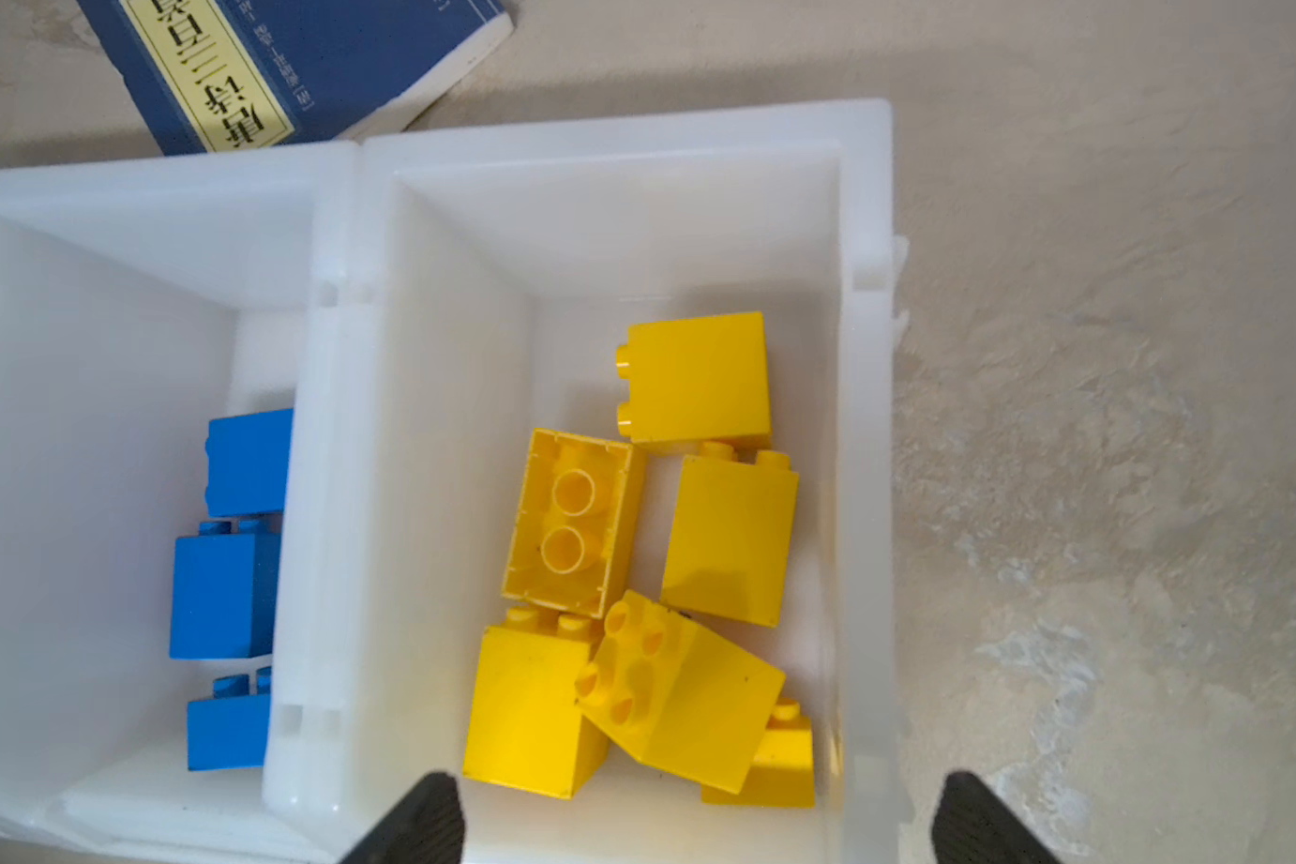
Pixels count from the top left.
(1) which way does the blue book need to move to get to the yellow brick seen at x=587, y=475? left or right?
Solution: right
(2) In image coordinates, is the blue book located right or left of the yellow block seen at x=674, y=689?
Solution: left
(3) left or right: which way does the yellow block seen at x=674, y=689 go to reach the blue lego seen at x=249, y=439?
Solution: left
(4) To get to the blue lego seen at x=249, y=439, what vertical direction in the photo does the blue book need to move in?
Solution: down
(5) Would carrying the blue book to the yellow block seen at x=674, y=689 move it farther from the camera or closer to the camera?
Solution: closer
